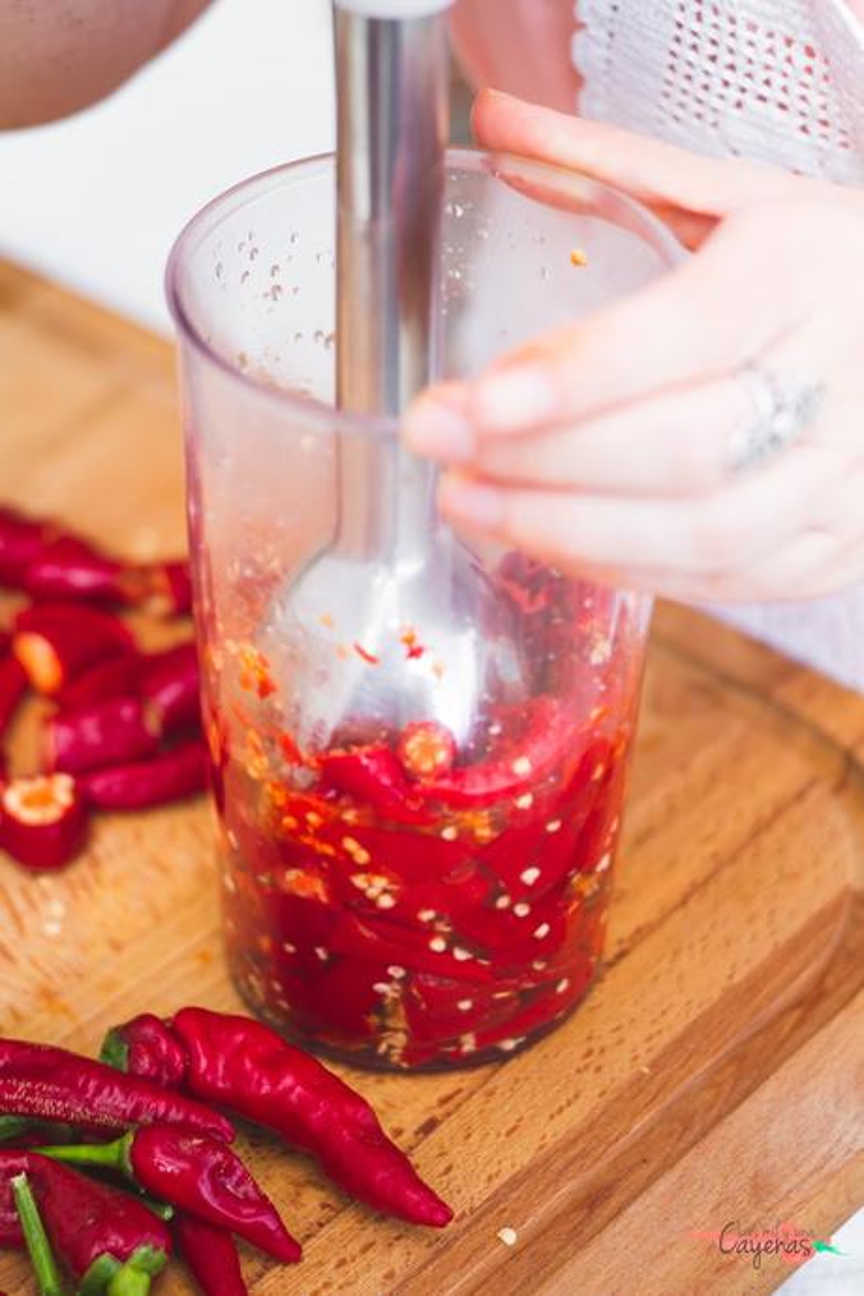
Could you tell me how long the tall glass at column 410, row 812 is in the real world, in centimeters?
16.7 centimetres

Any idea how wide the tall glass at column 410, row 812 is, in centimeters?
8.0 centimetres

Quick check: how far is the dried red chili pepper at column 303, row 1110 from the tall glass at column 410, row 812, in centimeters?
5.9 centimetres

Determine the physical width of the silver ring at column 772, row 417. I need it in centimeters.
1.8 centimetres

